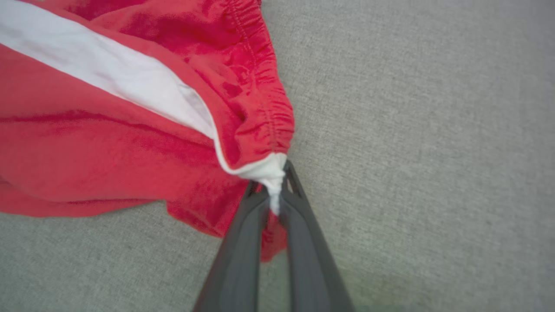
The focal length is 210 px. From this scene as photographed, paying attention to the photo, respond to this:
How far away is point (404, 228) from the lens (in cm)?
11.0

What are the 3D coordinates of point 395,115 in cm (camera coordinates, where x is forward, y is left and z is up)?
(13.1, -7.5, 2.4)

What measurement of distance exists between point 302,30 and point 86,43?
0.139m

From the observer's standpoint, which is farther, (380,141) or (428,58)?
(428,58)

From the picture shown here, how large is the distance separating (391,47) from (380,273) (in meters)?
0.149

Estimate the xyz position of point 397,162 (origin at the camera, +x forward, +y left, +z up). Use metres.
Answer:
(0.121, -0.070, -0.005)

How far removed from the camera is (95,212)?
120 millimetres

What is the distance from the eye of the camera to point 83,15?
0.153 meters

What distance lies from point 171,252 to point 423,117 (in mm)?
167

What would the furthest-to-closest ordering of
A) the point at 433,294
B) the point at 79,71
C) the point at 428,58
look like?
the point at 428,58, the point at 79,71, the point at 433,294

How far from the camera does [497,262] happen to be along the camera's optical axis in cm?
10.3

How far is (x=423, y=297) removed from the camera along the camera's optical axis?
10.0cm

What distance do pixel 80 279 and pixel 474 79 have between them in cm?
27.7

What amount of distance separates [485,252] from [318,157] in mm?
101

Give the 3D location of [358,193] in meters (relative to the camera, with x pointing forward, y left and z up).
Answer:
(0.116, -0.045, -0.022)

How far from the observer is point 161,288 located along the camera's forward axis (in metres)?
0.108

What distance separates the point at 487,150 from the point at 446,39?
0.091 m

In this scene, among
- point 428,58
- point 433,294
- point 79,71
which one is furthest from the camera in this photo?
point 428,58

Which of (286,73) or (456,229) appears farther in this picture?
(286,73)

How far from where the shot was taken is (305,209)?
73 mm

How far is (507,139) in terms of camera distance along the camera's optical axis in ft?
0.411

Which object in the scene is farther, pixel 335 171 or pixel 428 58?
pixel 428 58

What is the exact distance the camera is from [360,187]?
11.7 cm
